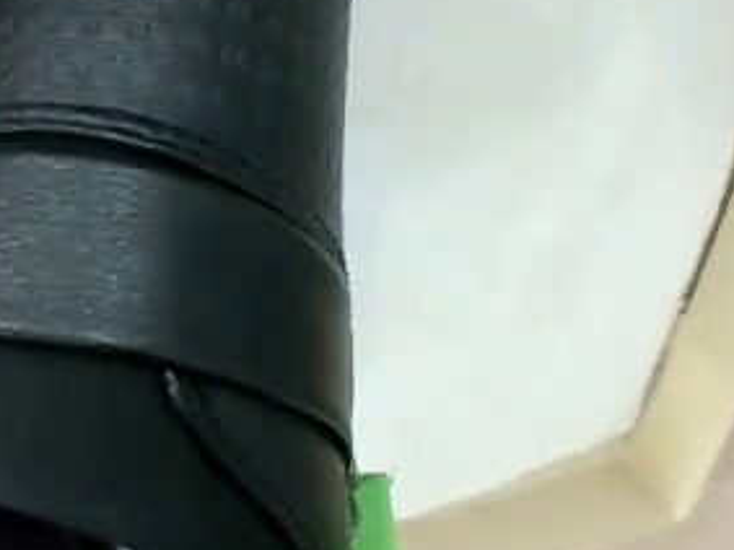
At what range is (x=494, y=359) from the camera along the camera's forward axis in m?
0.349

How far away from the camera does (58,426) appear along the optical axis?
3.39 inches

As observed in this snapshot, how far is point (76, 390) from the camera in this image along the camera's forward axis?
88 millimetres

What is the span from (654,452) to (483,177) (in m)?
0.208

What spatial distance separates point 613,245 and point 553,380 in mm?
62

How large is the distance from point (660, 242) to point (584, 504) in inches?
5.29

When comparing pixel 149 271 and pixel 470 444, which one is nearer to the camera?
pixel 149 271

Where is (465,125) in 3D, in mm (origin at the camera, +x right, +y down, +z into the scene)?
(30, -46, 286)

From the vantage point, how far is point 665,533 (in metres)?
0.479

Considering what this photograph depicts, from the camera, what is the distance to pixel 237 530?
9.3 cm

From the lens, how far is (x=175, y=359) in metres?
0.091

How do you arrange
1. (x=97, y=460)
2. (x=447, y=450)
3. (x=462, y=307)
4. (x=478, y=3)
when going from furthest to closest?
(x=447, y=450) > (x=462, y=307) > (x=478, y=3) > (x=97, y=460)

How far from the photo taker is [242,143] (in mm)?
103

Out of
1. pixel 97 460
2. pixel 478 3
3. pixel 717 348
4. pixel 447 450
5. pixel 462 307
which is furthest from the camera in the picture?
pixel 717 348

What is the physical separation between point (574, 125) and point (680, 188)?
7.8cm

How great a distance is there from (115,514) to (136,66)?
0.154 ft

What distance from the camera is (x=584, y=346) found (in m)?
0.380

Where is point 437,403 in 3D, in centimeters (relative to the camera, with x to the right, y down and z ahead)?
(2.6, 4.7, 34.4)

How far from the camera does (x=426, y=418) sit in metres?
0.345

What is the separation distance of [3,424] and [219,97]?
42 millimetres

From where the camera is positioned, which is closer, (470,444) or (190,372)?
(190,372)

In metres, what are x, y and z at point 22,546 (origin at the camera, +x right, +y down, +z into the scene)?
(-0.043, 0.034, 0.110)
